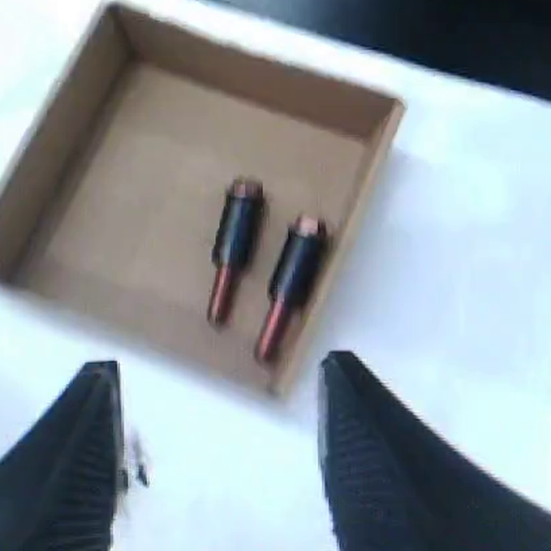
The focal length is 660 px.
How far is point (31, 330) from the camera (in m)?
0.307
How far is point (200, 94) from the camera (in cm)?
34.0
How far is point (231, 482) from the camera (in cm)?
29.3
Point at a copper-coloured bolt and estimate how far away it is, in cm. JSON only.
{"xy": [303, 253], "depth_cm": 31.0}
